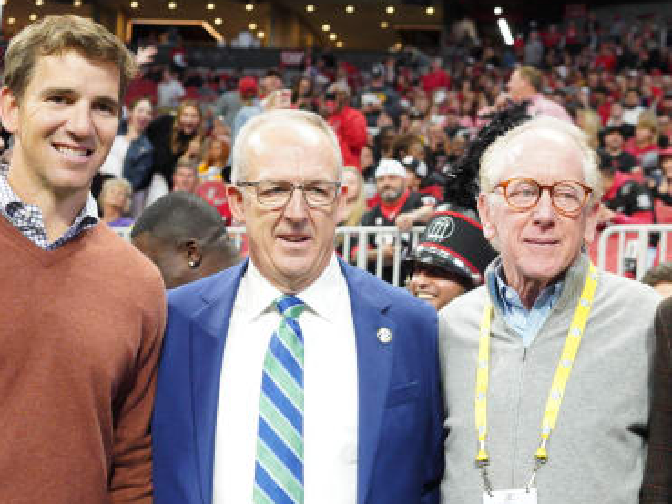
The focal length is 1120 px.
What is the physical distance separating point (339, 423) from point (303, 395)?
0.10m

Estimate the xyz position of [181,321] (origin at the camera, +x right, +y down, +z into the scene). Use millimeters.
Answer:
(-356, 160, 2608)

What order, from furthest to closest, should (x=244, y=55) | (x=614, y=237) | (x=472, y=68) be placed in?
1. (x=244, y=55)
2. (x=472, y=68)
3. (x=614, y=237)

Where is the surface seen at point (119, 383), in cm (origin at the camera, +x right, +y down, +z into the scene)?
(-47, 28, 245)

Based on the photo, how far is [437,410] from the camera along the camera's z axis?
2582 mm

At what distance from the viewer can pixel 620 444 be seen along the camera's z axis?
2354 millimetres

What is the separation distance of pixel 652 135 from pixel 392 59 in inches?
775

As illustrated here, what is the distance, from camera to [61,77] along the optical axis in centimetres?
244

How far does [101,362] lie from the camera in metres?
2.37

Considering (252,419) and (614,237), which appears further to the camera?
(614,237)

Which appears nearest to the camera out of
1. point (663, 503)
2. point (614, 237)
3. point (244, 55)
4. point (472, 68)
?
point (663, 503)

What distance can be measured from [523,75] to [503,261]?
221 inches

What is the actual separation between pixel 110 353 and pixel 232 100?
1176 cm

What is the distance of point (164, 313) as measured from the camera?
2601 millimetres

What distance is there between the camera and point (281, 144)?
2603 millimetres

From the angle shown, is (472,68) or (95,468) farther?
(472,68)

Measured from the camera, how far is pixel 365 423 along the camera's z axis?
2462 millimetres

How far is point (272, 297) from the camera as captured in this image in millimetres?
2602

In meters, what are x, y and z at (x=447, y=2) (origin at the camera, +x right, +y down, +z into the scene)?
(3.38, -7.57, 34.12)

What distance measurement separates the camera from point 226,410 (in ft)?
8.21

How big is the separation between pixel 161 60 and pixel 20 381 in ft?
96.4

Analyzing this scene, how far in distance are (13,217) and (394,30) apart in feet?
118

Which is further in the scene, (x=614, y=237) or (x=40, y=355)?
(x=614, y=237)
